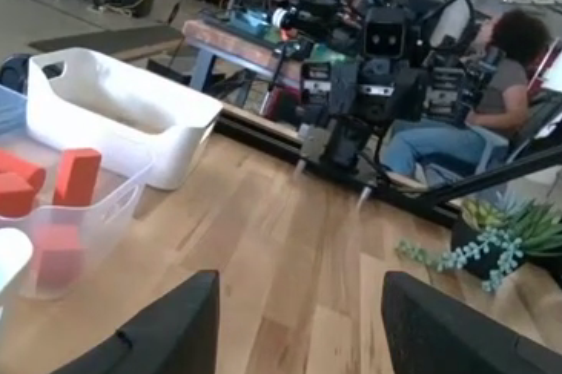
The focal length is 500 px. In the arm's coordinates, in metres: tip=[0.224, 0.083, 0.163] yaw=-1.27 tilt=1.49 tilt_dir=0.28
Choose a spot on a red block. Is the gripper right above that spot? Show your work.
Red block: pixel (79, 169)
Where the gripper would land: below the picture
Offset right in the picture ~ -0.128 m
Offset up in the picture ~ 0.289 m
Picture right, in the arm's axes = (cos(yaw), sin(yaw)) = (cos(-1.27), sin(-1.27)) = (0.296, -0.955)
Picture up, in the arm's axes = (-sin(yaw), cos(yaw)) = (0.955, 0.296)
Move = offset right * picture right + offset up * picture up = -0.128 * (0.296, -0.955) + 0.289 * (0.955, 0.296) = (0.238, 0.208) m
Goal = tip + move = (0.224, 0.083) + (0.238, 0.208) = (0.462, 0.291) m
Distance to move = sqrt(0.238**2 + 0.208**2) = 0.316 m
Lined up (within 0.02 m)? 0.316 >= 0.02, so no
